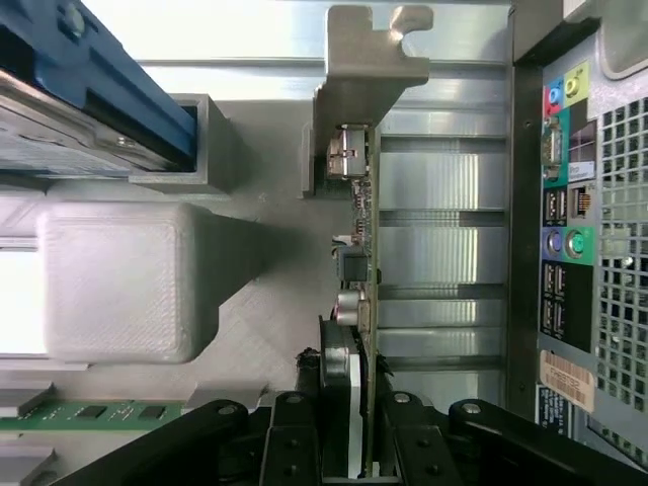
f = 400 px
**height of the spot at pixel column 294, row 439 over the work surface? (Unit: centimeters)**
Approximately 12.6 centimetres.

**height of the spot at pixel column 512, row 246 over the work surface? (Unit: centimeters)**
Approximately 1.7 centimetres.

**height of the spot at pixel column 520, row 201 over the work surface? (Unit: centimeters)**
Approximately 1.8 centimetres.

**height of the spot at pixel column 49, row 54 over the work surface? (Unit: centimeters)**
Approximately 12.9 centimetres.

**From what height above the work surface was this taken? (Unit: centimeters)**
Approximately 20.9 centimetres.

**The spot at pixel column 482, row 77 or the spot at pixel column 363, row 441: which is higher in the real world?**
The spot at pixel column 363, row 441.

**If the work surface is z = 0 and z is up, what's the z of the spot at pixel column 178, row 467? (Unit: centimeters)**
Approximately 12.5 centimetres.

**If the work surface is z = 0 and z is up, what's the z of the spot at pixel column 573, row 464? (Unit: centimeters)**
Approximately 13.6 centimetres.

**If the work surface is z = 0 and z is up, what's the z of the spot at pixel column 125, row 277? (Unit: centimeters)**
Approximately 14.2 centimetres.

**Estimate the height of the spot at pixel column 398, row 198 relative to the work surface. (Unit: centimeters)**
Approximately 0.0 centimetres.

